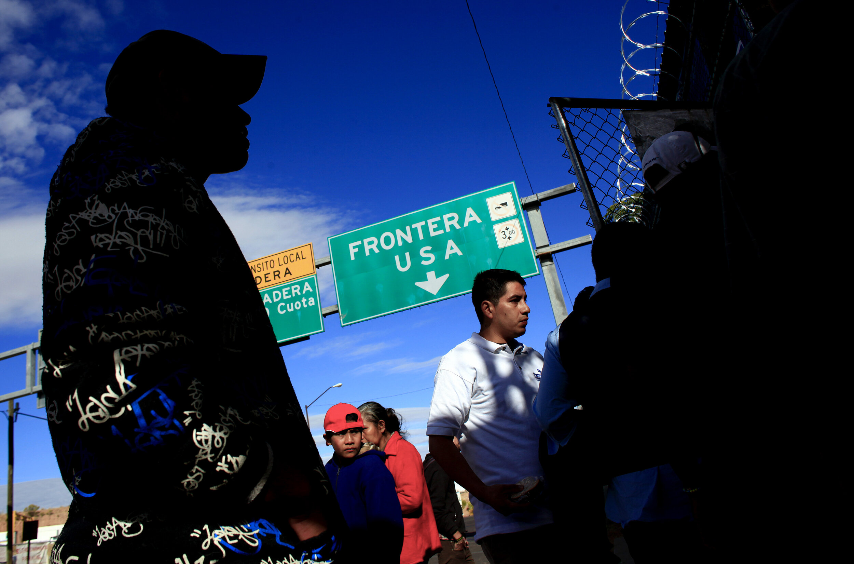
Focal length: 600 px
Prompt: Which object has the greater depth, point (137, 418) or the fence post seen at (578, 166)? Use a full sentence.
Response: Between point (137, 418) and the fence post seen at (578, 166), the one lying at greater depth is the fence post seen at (578, 166).

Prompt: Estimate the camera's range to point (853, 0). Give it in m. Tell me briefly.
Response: Point (853, 0) has a depth from the camera of 1.23 metres.

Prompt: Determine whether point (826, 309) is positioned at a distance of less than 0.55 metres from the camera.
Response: no

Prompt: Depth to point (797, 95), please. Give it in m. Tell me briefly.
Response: The z-distance from the camera to point (797, 95) is 1.27 metres.

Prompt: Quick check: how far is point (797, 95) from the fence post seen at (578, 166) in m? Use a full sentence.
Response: The distance from point (797, 95) to the fence post seen at (578, 166) is 1.38 metres.

